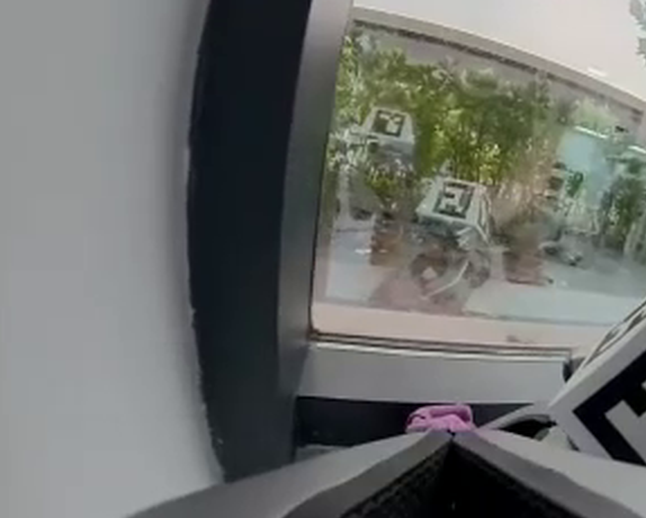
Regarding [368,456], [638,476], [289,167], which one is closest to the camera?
[638,476]

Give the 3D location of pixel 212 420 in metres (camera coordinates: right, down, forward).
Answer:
(-0.069, 0.093, 0.199)

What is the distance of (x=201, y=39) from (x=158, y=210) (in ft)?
0.23

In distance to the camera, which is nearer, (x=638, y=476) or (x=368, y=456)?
(x=638, y=476)

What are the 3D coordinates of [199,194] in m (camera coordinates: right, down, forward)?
(-0.056, -0.028, 0.157)

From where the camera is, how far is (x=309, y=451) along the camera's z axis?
254 mm

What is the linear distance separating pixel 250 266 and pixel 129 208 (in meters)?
0.06

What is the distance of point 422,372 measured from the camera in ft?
0.92

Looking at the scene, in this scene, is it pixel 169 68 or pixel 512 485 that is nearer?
pixel 512 485

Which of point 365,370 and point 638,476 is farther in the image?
point 365,370

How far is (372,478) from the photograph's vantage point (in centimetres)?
7.5

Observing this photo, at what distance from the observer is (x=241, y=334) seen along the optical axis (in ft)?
0.59

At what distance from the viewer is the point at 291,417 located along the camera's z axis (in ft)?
0.75

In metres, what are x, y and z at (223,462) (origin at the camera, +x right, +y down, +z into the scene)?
(-0.071, 0.128, 0.210)

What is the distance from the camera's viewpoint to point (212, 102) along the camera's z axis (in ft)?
0.47

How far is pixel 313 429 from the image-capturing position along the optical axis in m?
0.26

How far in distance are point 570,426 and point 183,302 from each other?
175 millimetres

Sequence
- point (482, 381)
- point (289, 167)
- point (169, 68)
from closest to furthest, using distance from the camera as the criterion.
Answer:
point (169, 68) → point (289, 167) → point (482, 381)

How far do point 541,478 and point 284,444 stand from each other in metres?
0.18

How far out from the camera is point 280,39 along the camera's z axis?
132 millimetres

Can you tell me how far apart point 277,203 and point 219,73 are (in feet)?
0.20

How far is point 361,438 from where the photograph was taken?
255 mm

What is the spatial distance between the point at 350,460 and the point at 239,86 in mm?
143
